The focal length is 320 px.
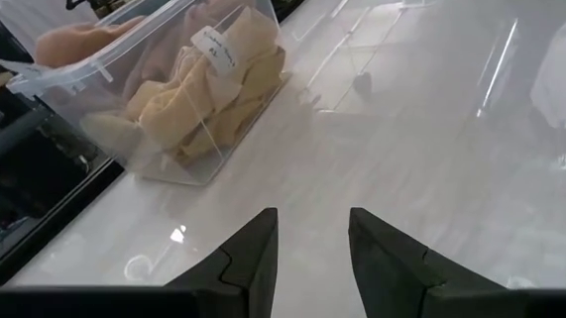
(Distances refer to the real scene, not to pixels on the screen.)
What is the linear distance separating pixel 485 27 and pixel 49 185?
303.8 cm

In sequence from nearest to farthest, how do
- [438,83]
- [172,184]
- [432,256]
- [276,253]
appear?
1. [432,256]
2. [276,253]
3. [438,83]
4. [172,184]

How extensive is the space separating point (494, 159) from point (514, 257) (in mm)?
73

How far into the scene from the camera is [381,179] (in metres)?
0.243

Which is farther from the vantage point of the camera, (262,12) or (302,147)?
(262,12)

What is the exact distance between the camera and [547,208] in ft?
0.586

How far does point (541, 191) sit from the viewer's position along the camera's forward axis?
187mm

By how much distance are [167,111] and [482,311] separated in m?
0.279

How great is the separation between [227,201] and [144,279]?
9.6 centimetres

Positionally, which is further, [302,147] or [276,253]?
[302,147]

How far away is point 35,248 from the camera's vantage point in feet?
1.197

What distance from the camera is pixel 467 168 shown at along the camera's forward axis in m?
0.219

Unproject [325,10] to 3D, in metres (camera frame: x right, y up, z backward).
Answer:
(0.072, 0.253, -0.551)

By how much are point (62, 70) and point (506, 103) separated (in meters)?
0.331

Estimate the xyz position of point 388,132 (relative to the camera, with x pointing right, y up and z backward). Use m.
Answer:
(0.090, 0.023, -0.276)

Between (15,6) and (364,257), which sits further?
(15,6)

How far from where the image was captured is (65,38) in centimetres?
30.0

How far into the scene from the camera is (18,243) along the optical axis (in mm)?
362

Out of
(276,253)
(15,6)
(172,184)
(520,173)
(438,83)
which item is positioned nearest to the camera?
(276,253)

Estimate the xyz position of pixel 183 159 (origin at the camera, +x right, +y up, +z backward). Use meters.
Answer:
(-0.096, 0.000, -0.312)

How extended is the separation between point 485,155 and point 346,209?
0.339 feet

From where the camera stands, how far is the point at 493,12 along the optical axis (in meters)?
0.344

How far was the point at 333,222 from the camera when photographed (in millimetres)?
233
